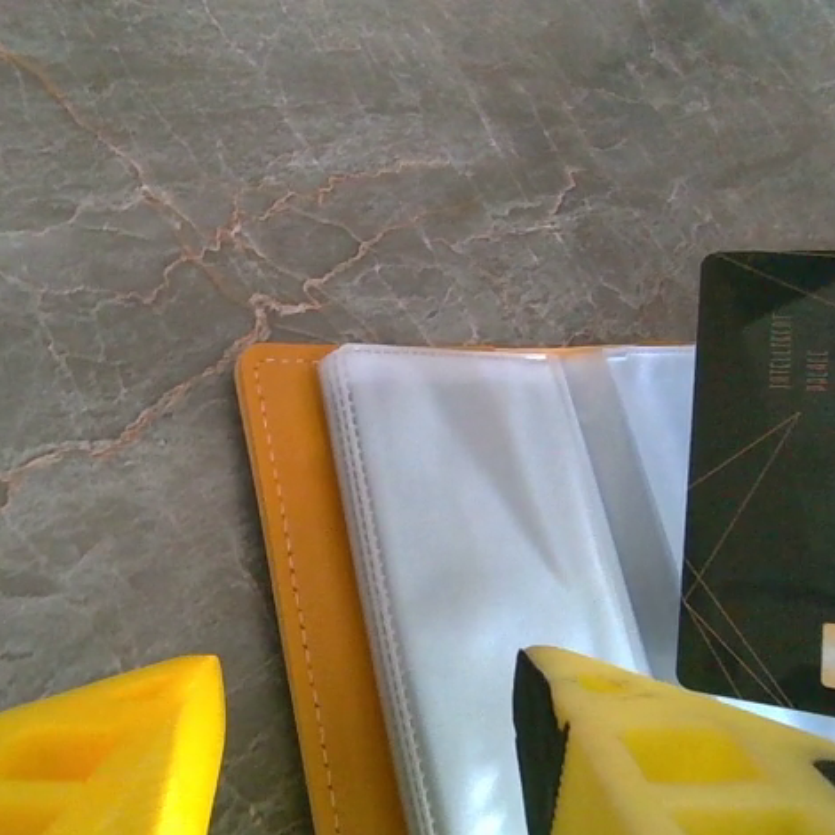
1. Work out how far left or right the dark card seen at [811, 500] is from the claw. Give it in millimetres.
Right by 80 millimetres
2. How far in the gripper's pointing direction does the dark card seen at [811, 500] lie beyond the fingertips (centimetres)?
Approx. 3.9 centimetres
